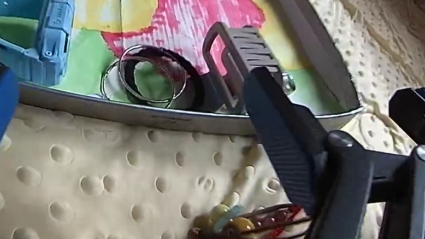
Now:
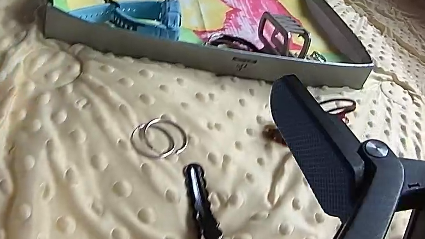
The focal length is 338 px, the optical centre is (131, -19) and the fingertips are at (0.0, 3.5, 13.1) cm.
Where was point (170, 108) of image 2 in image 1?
[31, 216]
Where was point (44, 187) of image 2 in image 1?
out of view
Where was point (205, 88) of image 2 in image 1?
[99, 166]
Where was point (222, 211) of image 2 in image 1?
out of view
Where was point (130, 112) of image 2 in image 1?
out of view
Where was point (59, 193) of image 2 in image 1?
out of view
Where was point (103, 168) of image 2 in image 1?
out of view
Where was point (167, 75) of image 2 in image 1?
[36, 143]
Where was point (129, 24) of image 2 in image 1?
out of view
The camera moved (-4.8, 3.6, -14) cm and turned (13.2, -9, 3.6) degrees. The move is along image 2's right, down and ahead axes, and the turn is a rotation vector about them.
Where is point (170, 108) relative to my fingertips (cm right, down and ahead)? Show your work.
In image 1: (31, 216)
Lens distortion: too large to triangulate
Depth ≈ 23.5 cm
Right of the camera ≈ 2.9 cm
Down from the camera ≈ 9.3 cm
From the fingertips = (right, down, depth) - fingertips = (2.9, 9.3, 23.5) - (0.0, 3.5, 13.1) = (2.9, 5.8, 10.4) cm
If I closed now, would that point be between the fingertips? no
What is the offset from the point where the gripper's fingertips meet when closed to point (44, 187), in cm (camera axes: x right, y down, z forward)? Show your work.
In image 1: out of view, so can't triangulate
Depth ≈ 15.9 cm
Right of the camera ≈ -4.9 cm
Down from the camera ≈ 11.5 cm
From the fingertips = (right, down, depth) - fingertips = (-4.9, 11.5, 15.9) - (0.0, 3.5, 13.1) = (-4.9, 8.0, 2.8) cm
If I closed now, would that point be between the fingertips? no
